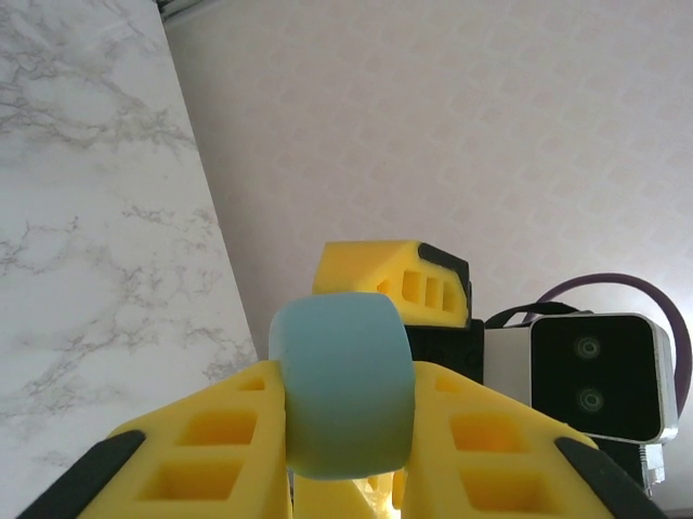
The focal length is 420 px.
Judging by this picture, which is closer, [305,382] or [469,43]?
[305,382]

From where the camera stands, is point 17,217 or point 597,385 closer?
point 597,385

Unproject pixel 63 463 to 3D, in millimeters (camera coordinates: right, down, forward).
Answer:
(-244, 178, 362)

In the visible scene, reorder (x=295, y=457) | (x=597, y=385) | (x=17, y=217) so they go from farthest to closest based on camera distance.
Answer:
(x=17, y=217) > (x=597, y=385) > (x=295, y=457)

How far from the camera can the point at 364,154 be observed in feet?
2.27

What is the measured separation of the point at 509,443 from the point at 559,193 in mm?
639

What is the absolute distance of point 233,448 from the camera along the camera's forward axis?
0.06 metres

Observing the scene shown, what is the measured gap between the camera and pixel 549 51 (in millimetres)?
603

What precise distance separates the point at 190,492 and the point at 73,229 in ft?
1.47

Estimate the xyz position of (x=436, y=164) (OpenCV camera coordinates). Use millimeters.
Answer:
(146, -148, 665)

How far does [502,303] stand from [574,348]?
53.4 centimetres

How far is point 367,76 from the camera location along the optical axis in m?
0.67

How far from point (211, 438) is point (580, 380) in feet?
0.44

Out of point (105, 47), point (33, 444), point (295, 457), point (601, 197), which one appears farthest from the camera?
point (601, 197)

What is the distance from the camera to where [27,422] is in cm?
34.4

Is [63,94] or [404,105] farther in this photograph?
[404,105]

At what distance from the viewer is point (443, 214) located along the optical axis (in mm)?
672

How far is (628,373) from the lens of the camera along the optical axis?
0.14 metres

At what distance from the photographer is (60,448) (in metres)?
0.36

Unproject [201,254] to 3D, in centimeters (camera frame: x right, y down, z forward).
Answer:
(-21.2, -0.6, 62.6)

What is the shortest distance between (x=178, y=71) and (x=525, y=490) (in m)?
0.85

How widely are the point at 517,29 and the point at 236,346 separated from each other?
63.2 cm

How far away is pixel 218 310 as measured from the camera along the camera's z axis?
63.1cm
